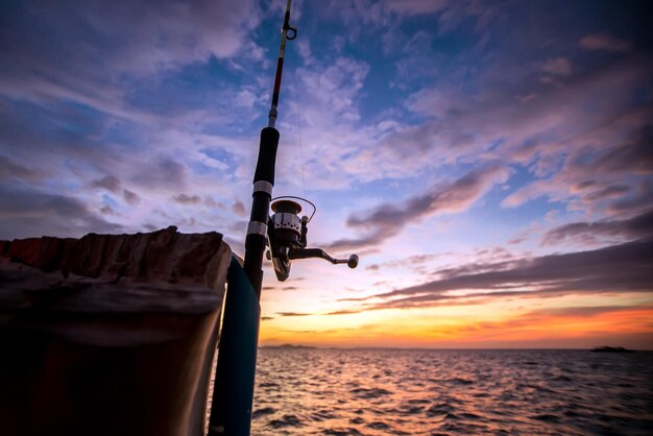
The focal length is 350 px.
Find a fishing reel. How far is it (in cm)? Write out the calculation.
Position in the image: (293, 238)
Edges: (271, 206), (349, 267)
Size in the image = sqrt((349 - 271)**2 + (267 - 206)**2) = 99 px
Physical size ~ 14.1 cm
Depth = focal length * physical size / size in the image = 350 * 14.1 / 99 = 49.8 cm
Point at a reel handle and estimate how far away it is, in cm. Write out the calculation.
Position in the image: (321, 256)
Edges: (288, 251), (357, 262)
Size in the image = sqrt((357 - 288)**2 + (262 - 251)**2) = 70 px
Physical size ~ 9.9 cm
Depth = focal length * physical size / size in the image = 350 * 9.9 / 70 = 49.5 cm
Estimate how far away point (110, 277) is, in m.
0.222
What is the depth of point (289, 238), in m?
0.492
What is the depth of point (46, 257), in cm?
22.3
